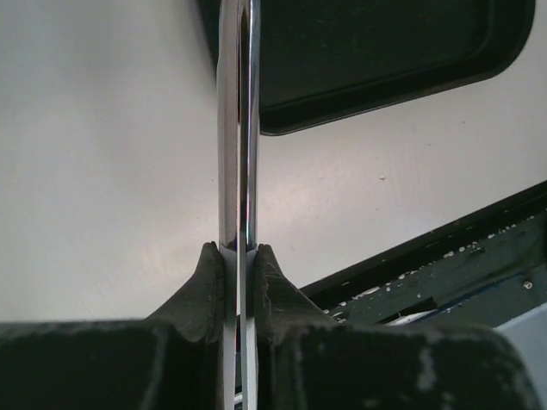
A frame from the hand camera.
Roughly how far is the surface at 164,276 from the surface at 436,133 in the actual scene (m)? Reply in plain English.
It's about 0.253m.

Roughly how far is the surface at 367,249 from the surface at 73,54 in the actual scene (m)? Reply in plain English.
It's about 0.274m.

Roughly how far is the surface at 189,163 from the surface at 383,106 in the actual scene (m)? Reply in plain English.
It's about 0.145m.

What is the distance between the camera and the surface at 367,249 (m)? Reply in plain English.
Somewhere near 0.339m.

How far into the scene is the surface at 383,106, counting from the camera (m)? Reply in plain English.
I'd estimate 0.271m.

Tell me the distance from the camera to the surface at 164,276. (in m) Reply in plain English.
Roughly 0.287m from the viewpoint.

